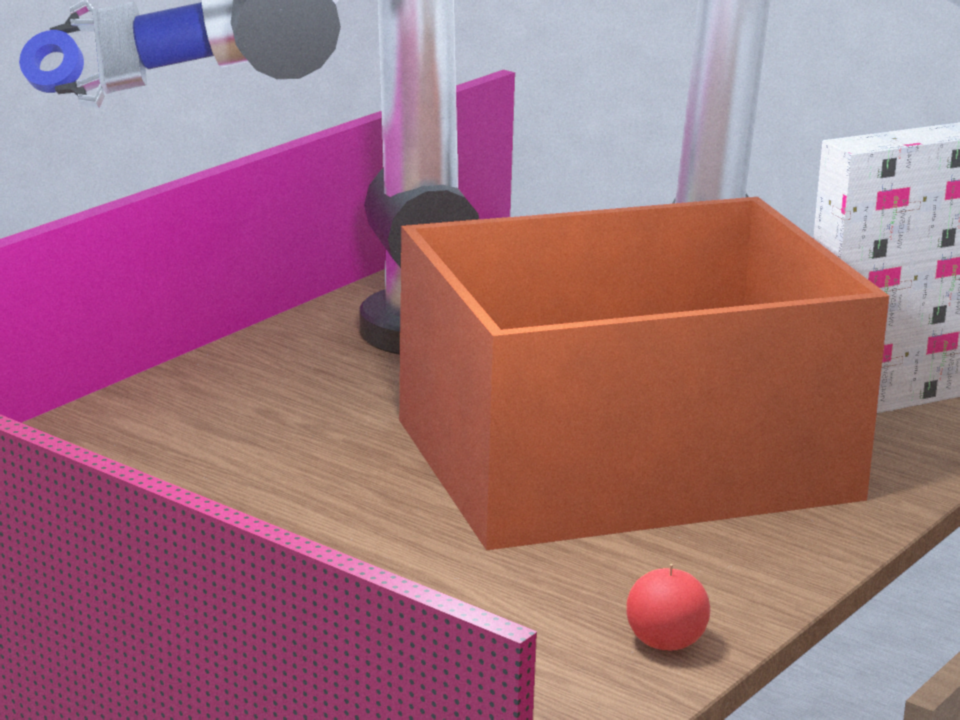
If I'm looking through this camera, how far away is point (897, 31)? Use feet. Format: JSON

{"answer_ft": 15.4}

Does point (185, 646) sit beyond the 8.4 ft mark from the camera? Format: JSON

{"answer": false}

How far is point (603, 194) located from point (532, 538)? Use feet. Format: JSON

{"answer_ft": 9.4}

